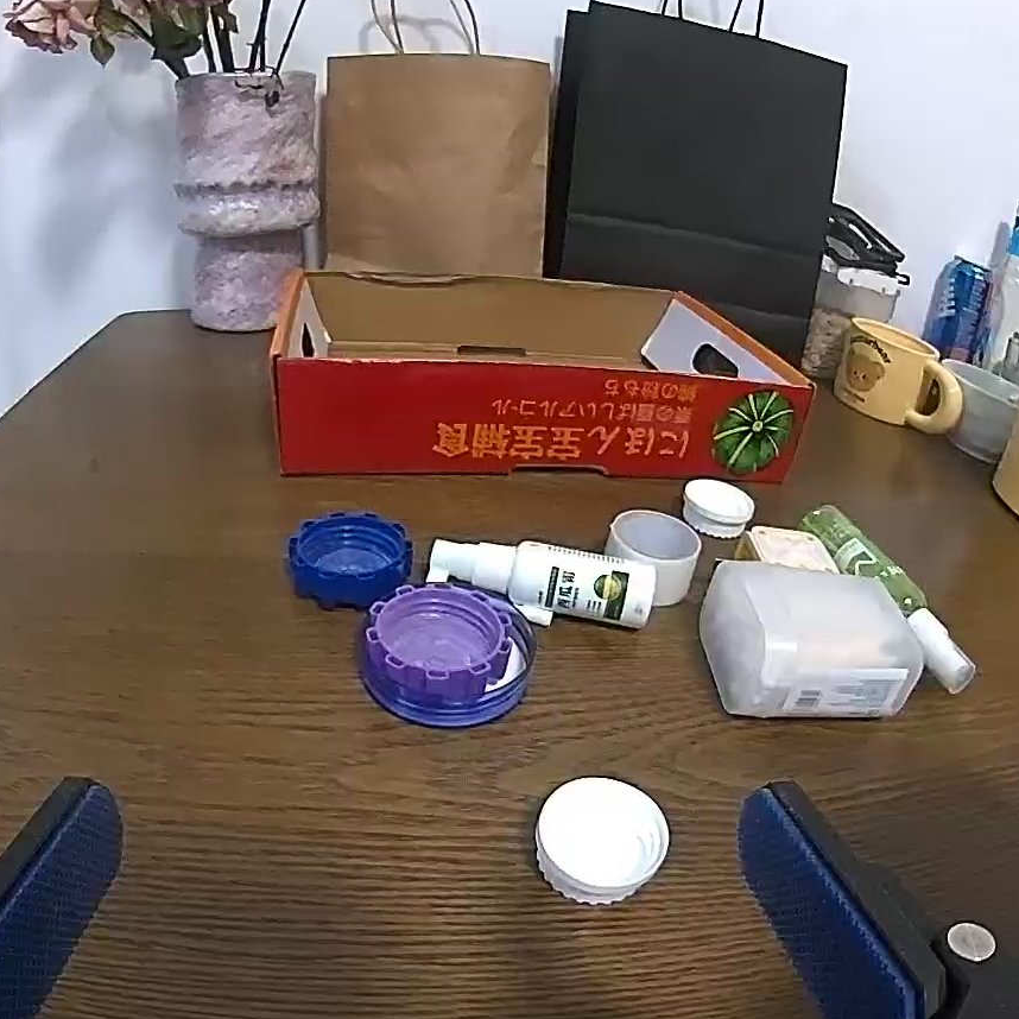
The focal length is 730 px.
### Which would the camera see as farther away: the open red cardboard box or the white spray bottle?
The open red cardboard box

### Which would the camera see as farther away: the purple lid or the wooden table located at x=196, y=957?
The purple lid

### Depth to the white cap, please. Give it in cm.
20.2 cm

### how wide the purple lid is (cm)?
6.8 cm

